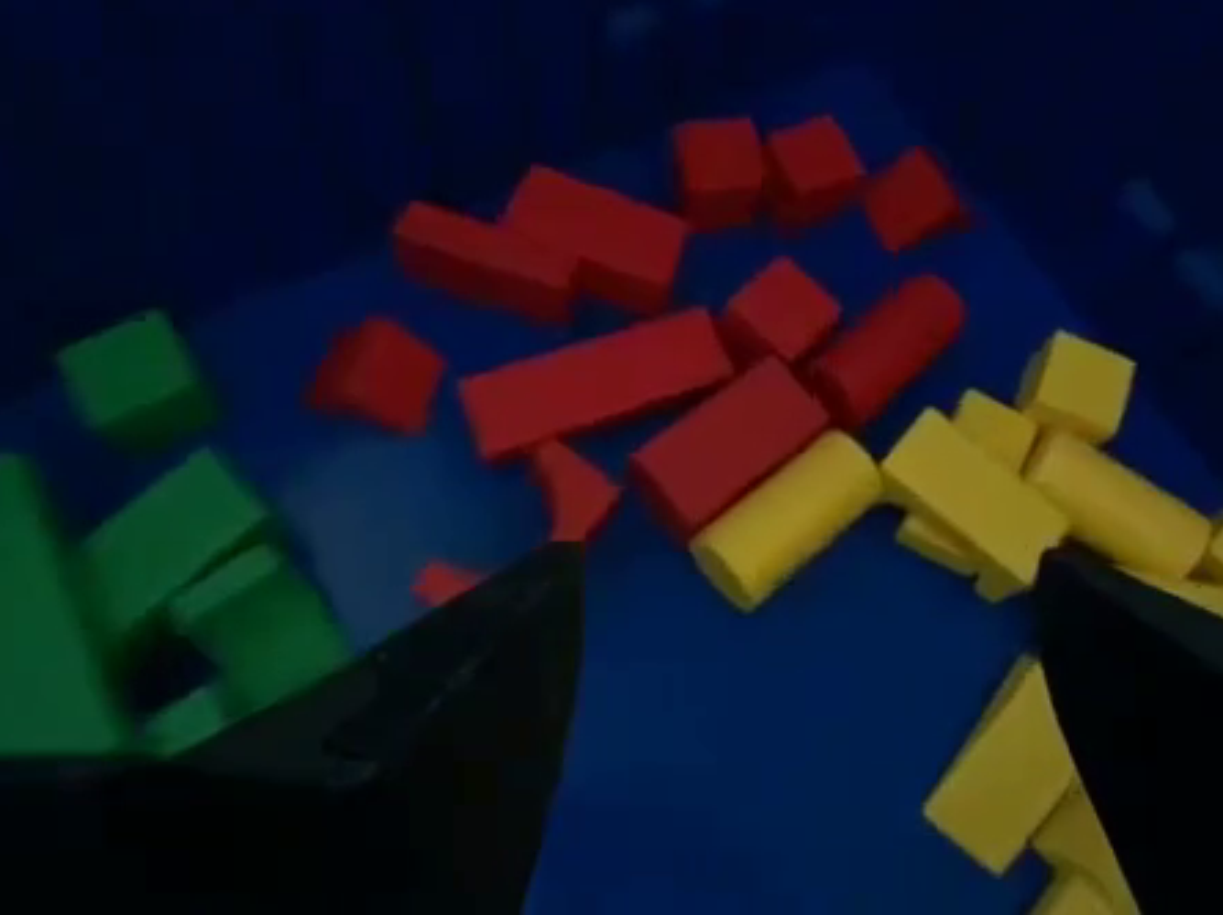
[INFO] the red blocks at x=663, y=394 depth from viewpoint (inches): 12
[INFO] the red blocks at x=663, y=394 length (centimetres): 9
